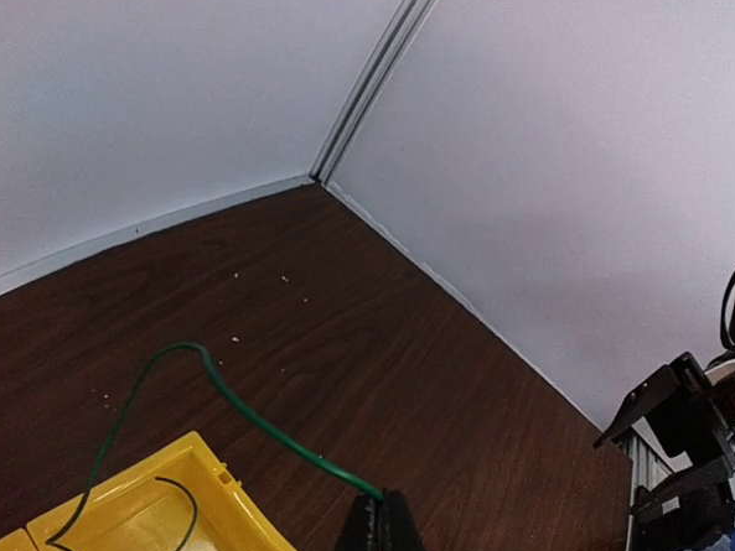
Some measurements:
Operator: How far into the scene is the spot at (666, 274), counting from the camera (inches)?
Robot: 20 inches
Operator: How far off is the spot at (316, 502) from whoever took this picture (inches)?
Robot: 12 inches
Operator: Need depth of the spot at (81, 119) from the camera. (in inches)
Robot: 11 inches
